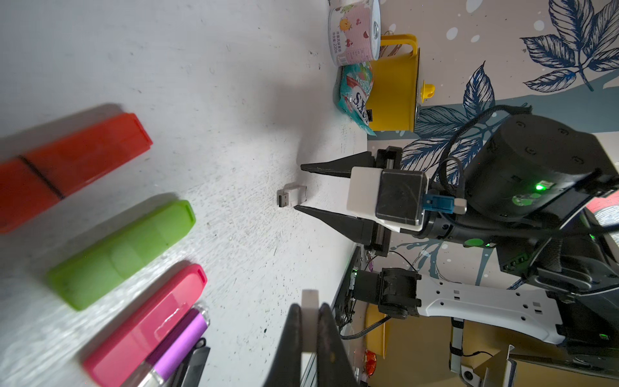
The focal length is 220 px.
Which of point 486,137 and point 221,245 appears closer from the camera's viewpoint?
point 221,245

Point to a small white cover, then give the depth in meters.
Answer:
(309, 294), 0.097 meters

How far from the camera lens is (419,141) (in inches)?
24.73

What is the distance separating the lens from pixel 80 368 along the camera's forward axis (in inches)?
3.54

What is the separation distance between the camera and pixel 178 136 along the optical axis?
0.121 m

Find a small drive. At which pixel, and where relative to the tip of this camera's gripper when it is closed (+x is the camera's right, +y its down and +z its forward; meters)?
(292, 199), offset (-0.018, -0.040, 0.149)

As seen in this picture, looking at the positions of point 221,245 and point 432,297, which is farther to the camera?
point 432,297

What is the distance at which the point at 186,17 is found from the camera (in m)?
0.121

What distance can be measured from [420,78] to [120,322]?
1.851 feet

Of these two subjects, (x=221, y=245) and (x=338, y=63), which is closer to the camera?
(x=221, y=245)

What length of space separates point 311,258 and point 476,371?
34.68 inches

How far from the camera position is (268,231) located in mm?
208

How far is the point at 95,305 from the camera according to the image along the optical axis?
0.306 feet

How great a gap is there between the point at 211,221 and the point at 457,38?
0.668m

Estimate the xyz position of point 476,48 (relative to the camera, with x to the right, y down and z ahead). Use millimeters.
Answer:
(396, -309, 508)

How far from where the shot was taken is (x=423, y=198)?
0.425 ft

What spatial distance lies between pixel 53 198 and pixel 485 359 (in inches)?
43.57

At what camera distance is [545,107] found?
48.5cm

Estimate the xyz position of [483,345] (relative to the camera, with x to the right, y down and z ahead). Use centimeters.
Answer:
(60.6, 50.7, 74.9)
